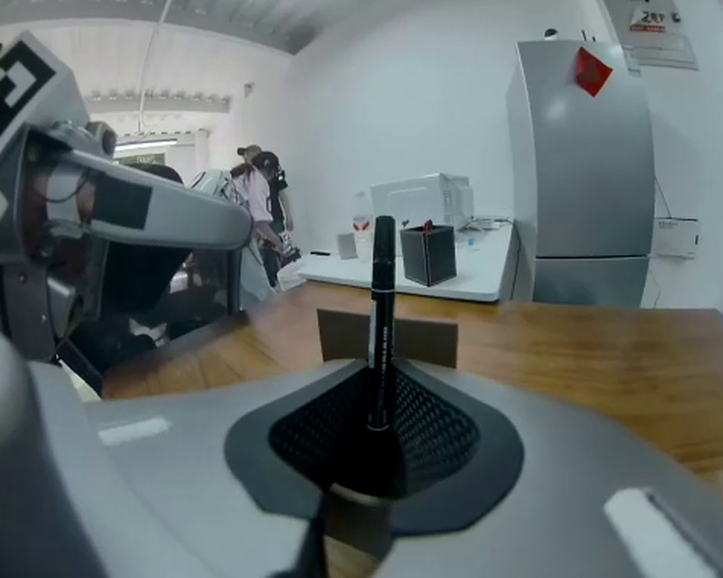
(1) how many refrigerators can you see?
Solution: Just one
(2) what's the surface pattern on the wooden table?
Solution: It has a brown wood grain pattern.
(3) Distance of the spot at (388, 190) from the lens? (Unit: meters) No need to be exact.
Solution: 0.8
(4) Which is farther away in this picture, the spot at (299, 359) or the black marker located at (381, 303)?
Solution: spot at (299, 359)
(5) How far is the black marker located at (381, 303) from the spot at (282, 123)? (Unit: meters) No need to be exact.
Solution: 2.8
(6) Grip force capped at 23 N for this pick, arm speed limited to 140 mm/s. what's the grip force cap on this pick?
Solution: The grip force is capped at 23 N.
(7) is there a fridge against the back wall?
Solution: Yes, there's a tall silver-grey fridge by the back wall.
